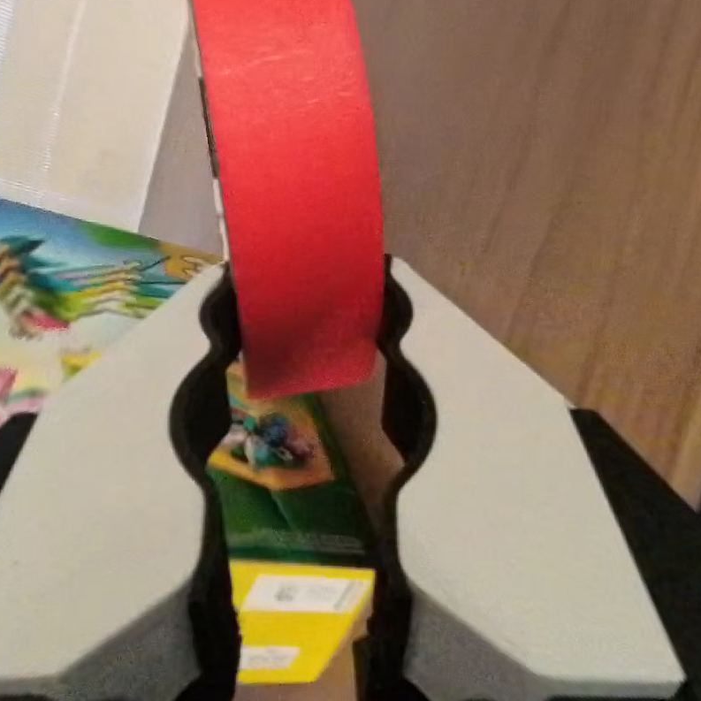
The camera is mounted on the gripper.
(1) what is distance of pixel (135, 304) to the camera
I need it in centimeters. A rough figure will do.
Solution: 28
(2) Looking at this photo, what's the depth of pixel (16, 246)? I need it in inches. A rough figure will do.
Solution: 11
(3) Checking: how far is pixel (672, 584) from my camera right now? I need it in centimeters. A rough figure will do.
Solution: 7
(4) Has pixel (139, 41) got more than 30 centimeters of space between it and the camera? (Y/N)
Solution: Y
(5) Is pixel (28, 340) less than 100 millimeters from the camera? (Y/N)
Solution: N
